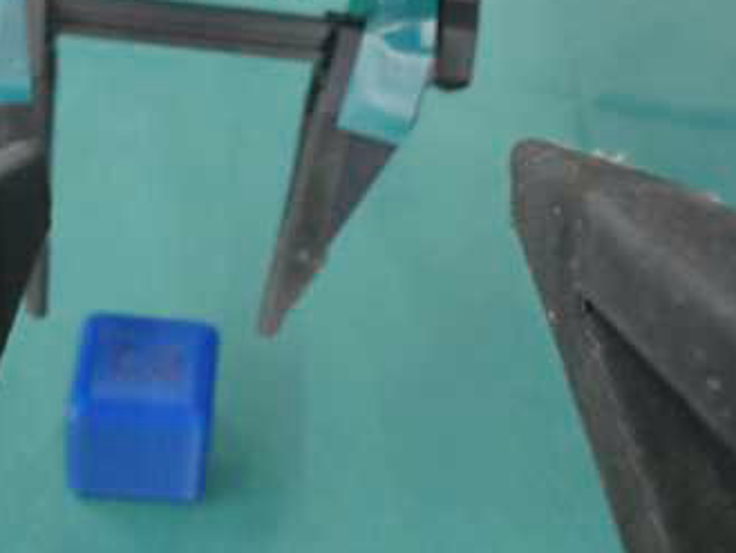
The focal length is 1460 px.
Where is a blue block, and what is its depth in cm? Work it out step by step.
Pixel: (139, 404)
Endpoints: (135, 501), (147, 317)
Apparent size = √((147 - 135)² + (501 - 317)²) = 184 px
Physical size ≈ 5.2 cm
Depth = focal length · physical size / apparent size = 1460 · 5.2 / 184 = 41.3 cm
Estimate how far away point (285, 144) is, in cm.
53.5
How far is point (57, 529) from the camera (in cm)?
40.6
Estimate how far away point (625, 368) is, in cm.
12.9
